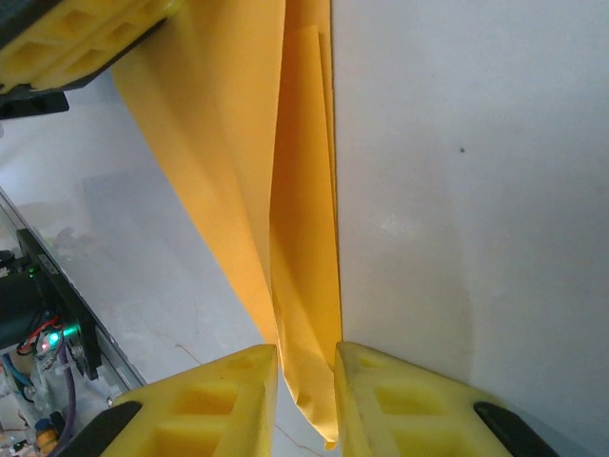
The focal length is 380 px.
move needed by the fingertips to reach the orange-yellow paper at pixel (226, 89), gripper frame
It needs 2.0 centimeters left, 6.1 centimeters up and 2.9 centimeters forward.

